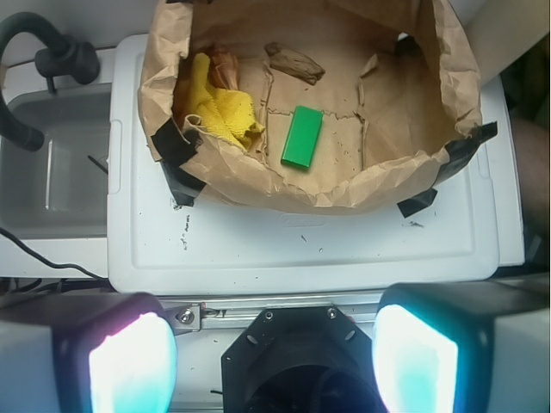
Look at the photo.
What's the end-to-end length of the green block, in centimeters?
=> 6.2 cm
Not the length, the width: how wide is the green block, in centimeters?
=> 3.1 cm
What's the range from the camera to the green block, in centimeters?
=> 28.7 cm
